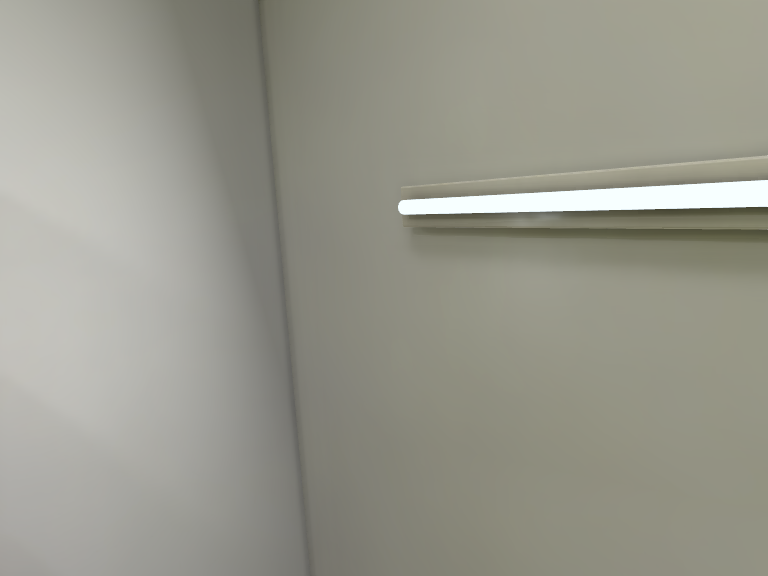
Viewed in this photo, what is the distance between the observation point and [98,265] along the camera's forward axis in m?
1.480

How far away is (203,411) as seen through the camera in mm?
1666

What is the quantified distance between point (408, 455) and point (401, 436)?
0.147 ft

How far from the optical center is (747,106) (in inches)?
26.92

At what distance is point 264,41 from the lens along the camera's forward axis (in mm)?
1657

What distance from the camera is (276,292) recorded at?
5.779ft

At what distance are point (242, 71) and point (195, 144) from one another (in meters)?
0.248

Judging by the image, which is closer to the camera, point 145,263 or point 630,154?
point 630,154

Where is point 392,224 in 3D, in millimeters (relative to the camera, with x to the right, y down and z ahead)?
(18, -136, 1282)

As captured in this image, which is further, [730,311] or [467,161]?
[467,161]

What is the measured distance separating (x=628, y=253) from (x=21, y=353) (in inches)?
52.55

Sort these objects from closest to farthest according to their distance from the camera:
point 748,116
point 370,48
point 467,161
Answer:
1. point 748,116
2. point 467,161
3. point 370,48

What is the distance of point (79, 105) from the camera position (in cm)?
142.6

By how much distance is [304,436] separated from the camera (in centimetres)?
180.5

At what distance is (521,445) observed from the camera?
1057mm

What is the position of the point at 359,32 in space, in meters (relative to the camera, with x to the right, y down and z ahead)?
(-0.053, -0.549, 1.284)

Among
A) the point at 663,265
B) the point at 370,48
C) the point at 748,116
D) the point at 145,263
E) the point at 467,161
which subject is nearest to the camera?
the point at 748,116

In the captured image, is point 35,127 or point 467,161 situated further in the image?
point 35,127

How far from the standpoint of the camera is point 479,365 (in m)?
1.118

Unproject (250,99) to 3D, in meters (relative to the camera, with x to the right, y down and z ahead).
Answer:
(-0.372, -0.525, 1.665)

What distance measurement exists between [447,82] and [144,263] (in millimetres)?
918

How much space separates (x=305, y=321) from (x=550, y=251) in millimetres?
903

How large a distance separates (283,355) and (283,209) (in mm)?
435
